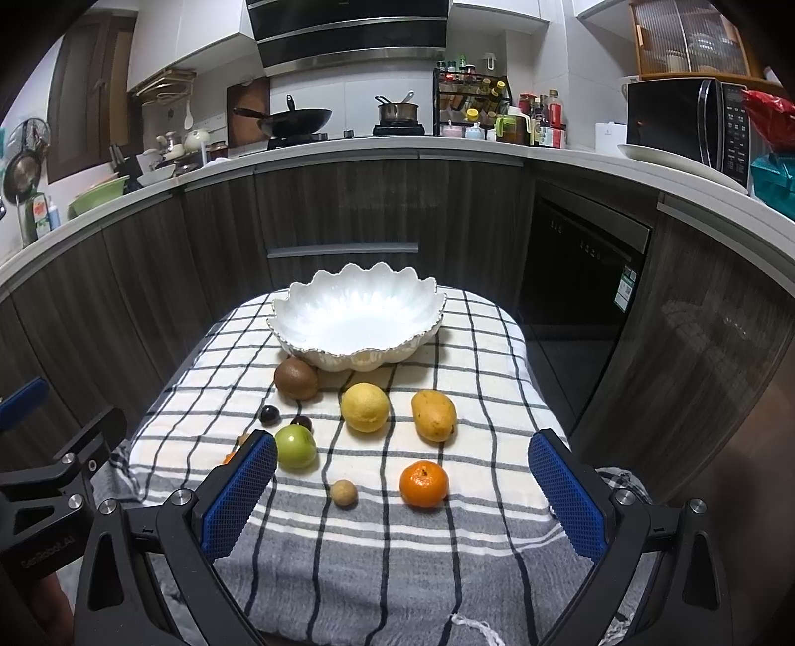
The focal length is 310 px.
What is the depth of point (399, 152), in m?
0.865
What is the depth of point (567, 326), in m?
0.753
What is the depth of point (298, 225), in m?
1.023
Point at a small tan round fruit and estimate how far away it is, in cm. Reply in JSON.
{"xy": [344, 493], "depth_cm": 26.3}
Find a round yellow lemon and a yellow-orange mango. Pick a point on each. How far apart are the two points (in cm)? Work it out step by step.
Round yellow lemon: pixel (365, 406), depth ~ 32.5 cm
Yellow-orange mango: pixel (434, 415), depth ~ 32.9 cm
Offset in the image plane ~ 7.5 cm
Depth offset = 32.9 - 32.5 = 0.4 cm
Total distance = sqrt(offset in the image plane**2 + depth offset**2) = sqrt(7.5**2 + 0.4**2) = 7.5 cm
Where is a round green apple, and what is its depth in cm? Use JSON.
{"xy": [294, 447], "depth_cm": 28.4}
